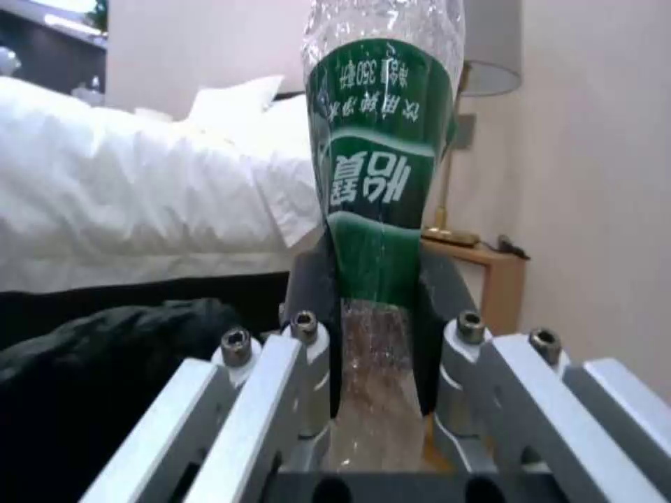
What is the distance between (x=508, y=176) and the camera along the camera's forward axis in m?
1.106

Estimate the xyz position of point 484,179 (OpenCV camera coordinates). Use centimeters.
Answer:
(50.5, -18.8, 115.8)

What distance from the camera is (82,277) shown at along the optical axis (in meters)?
0.567

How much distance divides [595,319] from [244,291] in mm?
955

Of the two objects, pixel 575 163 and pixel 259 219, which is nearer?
pixel 259 219

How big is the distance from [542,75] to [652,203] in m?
0.405

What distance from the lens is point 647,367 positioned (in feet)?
2.839

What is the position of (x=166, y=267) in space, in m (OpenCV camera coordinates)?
(-0.338, 0.023, 0.670)

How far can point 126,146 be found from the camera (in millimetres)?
612

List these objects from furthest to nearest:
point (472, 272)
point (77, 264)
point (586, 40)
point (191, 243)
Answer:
point (586, 40)
point (472, 272)
point (191, 243)
point (77, 264)

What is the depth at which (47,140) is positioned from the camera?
52.3cm

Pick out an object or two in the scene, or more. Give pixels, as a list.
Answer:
- bottle (381,175)

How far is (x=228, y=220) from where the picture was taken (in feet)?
2.457

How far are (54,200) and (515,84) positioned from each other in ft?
3.474

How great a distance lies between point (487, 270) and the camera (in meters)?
0.809

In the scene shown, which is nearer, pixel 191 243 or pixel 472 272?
pixel 191 243

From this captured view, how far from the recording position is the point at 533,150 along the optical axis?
1.059 metres

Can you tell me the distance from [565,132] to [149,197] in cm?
110.7
